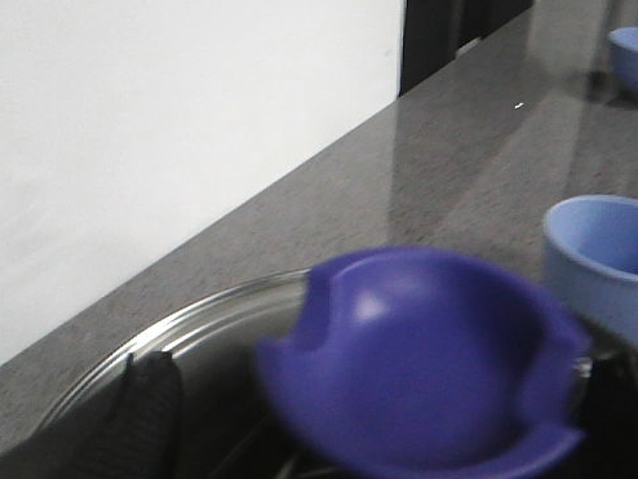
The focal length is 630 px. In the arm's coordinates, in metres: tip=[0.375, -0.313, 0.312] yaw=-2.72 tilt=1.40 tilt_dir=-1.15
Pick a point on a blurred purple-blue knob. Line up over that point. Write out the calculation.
Blurred purple-blue knob: at (424, 362)
Spot straight below the gripper: (384, 400)
Gap right in the image ≈ 0.007 m
Gap up in the image ≈ 0.006 m
Image right, in the arm's axes = (cos(yaw), sin(yaw)) = (cos(-2.72), sin(-2.72)) = (-0.912, -0.409)
Image up, in the arm's axes = (-sin(yaw), cos(yaw)) = (0.409, -0.912)
Move = gap right * image right + gap up * image up = 0.007 * (-0.912, -0.409) + 0.006 * (0.409, -0.912) = (-0.004, -0.008) m
Target = tip + move = (0.375, -0.313) + (-0.004, -0.008) = (0.371, -0.321) m
Length of the move = sqrt((-0.004)^2 + (-0.008)^2) = 0.009 m
Lined up to begin with (within 0.02 m)? 0.009 < 0.02, so yes
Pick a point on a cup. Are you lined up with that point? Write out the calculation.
Cup: at (625, 258)
Spot straight below the gripper: (384, 400)
Gap right in the image ≈ 0.141 m
Gap up in the image ≈ 0.213 m
Image right, in the arm's axes = (cos(yaw), sin(yaw)) = (cos(-2.72), sin(-2.72)) = (-0.912, -0.409)
Image up, in the arm's axes = (-sin(yaw), cos(yaw)) = (0.409, -0.912)
Move = gap right * image right + gap up * image up = 0.141 * (-0.912, -0.409) + 0.213 * (0.409, -0.912) = (-0.041, -0.252) m
Target = tip + move = (0.375, -0.313) + (-0.041, -0.252) = (0.334, -0.565) m
Length of the move = sqrt((-0.041)^2 + (-0.252)^2) = 0.255 m
Lined up (within 0.02 m)? 0.255 >= 0.02, so no
